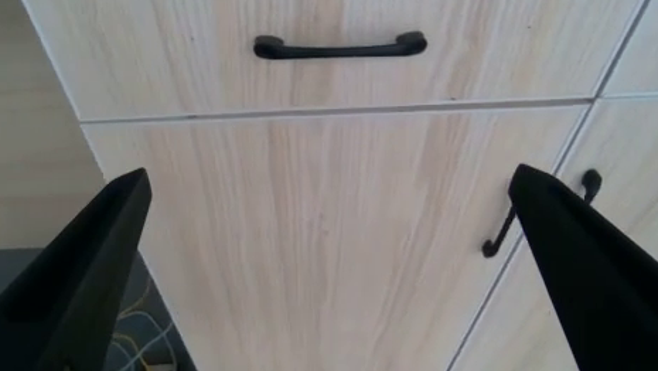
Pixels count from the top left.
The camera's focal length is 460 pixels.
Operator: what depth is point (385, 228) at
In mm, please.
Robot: Approx. 504mm.
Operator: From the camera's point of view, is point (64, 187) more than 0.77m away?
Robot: Yes.
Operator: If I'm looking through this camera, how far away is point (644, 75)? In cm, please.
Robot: Approx. 38.0cm.
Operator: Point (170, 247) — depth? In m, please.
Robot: Approx. 0.498m.
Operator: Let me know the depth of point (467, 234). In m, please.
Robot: Approx. 0.528m.
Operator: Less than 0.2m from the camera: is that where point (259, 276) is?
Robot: No.
